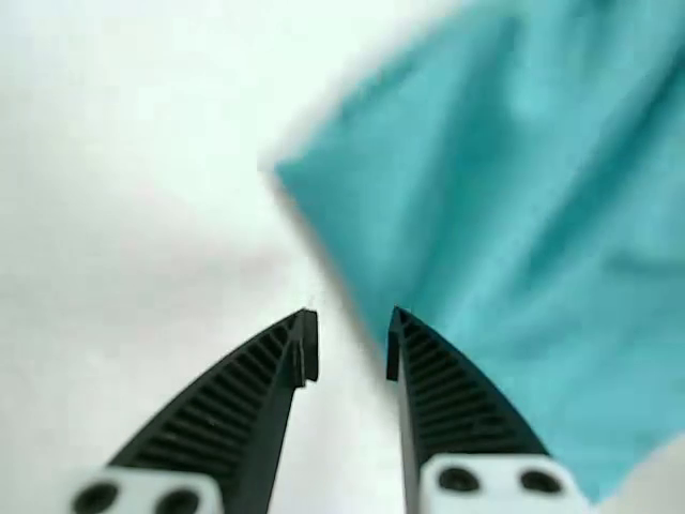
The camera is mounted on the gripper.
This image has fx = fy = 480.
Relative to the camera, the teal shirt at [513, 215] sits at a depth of 6.7 in.
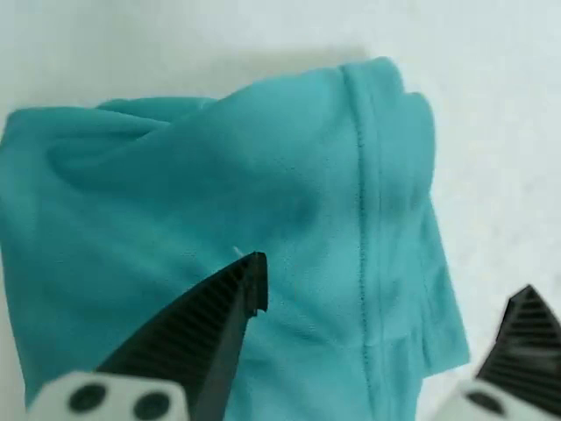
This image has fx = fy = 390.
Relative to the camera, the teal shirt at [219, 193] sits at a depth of 6.5 in.
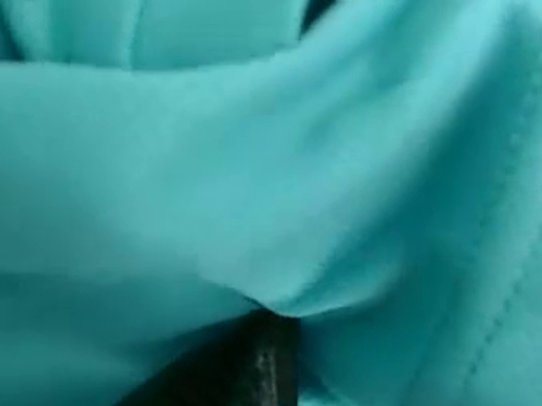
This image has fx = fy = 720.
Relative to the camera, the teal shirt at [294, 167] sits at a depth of 4.0 in.
